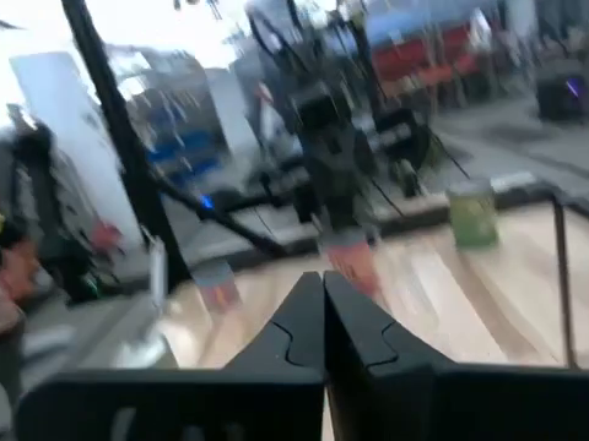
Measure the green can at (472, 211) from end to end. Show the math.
Real size ~ 10.1 cm
Endpoints: (469, 182), (476, 246)
Apparent size = sqrt((476 - 469)**2 + (246 - 182)**2) = 64 px
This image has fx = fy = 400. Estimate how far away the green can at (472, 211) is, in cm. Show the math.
Depth = focal length * real size / apparent size = 400 * 10.1 / 64 = 63.1 cm
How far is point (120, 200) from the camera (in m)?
3.393
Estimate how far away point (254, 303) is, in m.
0.657
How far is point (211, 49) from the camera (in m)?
3.476
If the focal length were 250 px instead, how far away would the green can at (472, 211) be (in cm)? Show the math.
Depth = focal length * real size / apparent size = 250 * 10.1 / 64 = 39.5 cm
